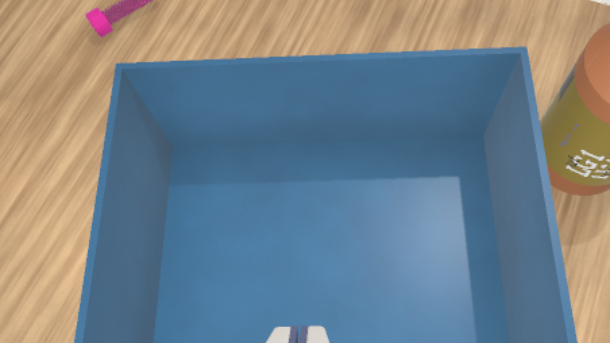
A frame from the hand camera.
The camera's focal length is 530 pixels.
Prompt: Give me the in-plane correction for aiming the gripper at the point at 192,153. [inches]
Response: 3.3 to the left; 0.8 up

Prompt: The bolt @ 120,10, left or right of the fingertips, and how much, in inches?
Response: 5.7 to the left

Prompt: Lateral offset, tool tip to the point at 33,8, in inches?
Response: 8.7 to the left

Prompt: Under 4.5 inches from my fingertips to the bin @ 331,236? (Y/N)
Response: N.

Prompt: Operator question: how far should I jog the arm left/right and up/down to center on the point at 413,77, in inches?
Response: 2.1 to the right; 2.7 up

